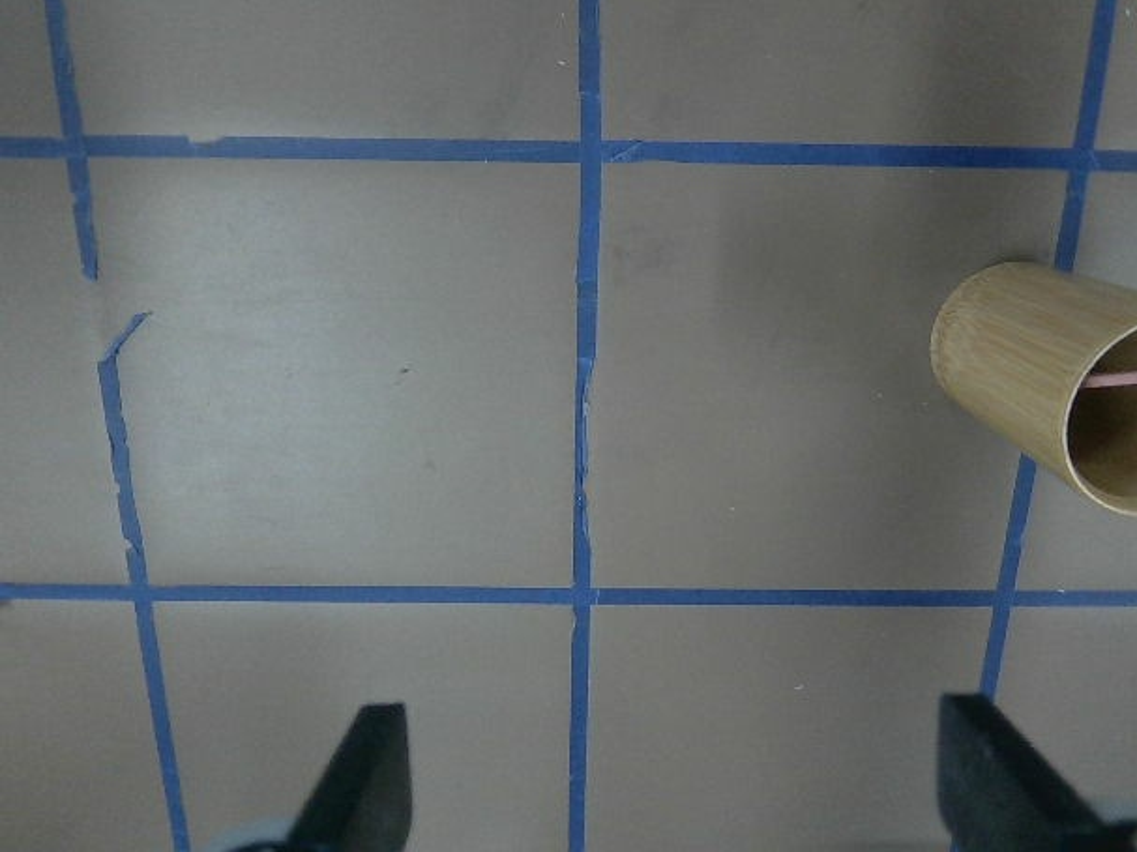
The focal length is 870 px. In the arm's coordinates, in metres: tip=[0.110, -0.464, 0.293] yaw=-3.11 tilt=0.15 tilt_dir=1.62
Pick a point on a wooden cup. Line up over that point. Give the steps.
Wooden cup: at (1025, 328)
Spot straight below the gripper: (625, 379)
Error right in the image ≈ 0.165 m
Error up in the image ≈ 0.036 m
Image right, in the arm's axes = (cos(yaw), sin(yaw)) = (cos(-3.11), sin(-3.11)) = (-1.000, -0.032)
Image up, in the arm's axes = (-sin(yaw), cos(yaw)) = (0.032, -1.000)
Move = error right × image right + error up × image up = 0.165 × (-1.000, -0.032) + 0.036 × (0.032, -1.000) = (-0.164, -0.041) m
Target = tip + move = (0.110, -0.464) + (-0.164, -0.041) = (-0.054, -0.505) m
Length of the move = √((-0.164)² + (-0.041)²) = 0.169 m
Lined up before the move (within 0.02 m)? 0.169 ≥ 0.02, so no
